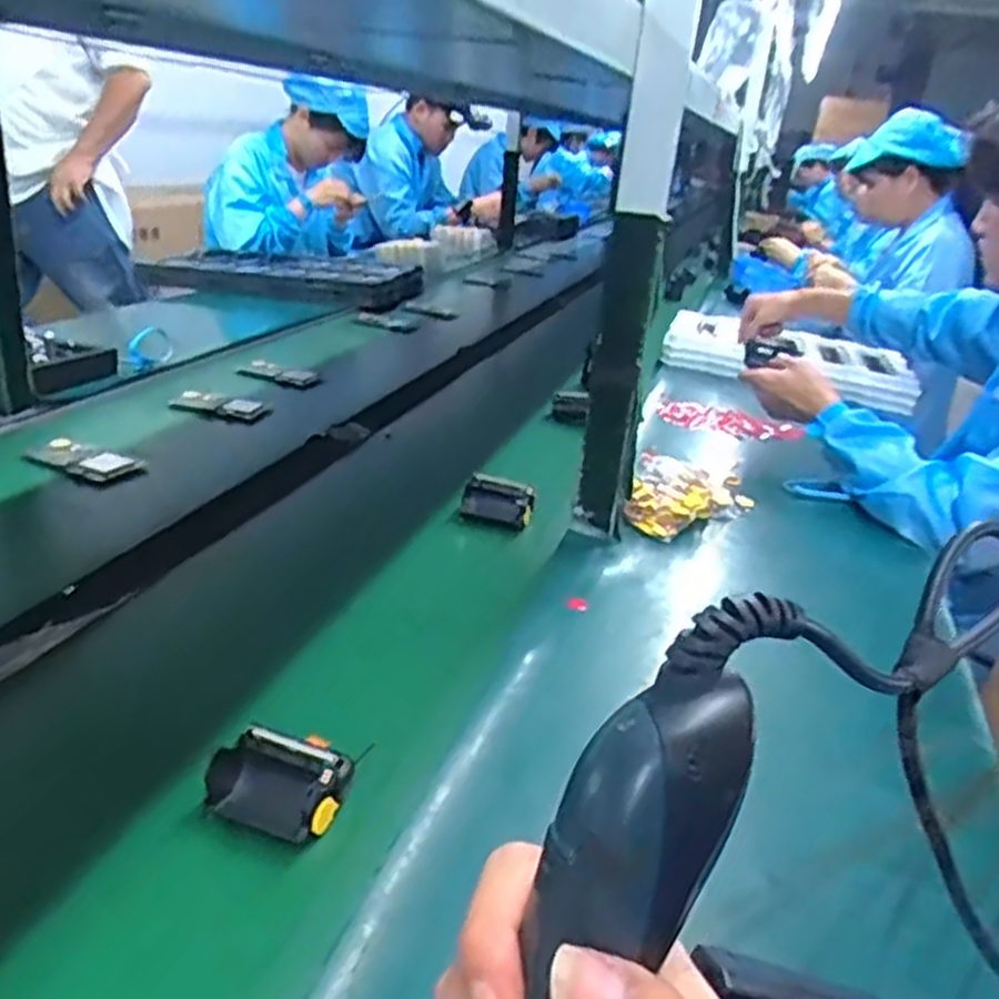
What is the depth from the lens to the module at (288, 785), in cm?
49.3
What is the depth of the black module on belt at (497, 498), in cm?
89.9
